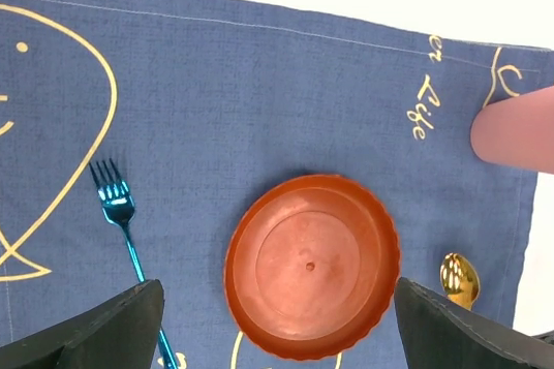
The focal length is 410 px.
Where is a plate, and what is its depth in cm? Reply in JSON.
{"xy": [312, 267], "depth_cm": 38.6}
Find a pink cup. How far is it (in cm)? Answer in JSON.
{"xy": [546, 128], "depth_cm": 31.6}
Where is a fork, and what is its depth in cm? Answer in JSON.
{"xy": [117, 201], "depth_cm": 32.9}
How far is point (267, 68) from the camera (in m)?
0.340
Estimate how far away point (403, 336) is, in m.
0.140
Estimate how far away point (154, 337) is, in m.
0.141
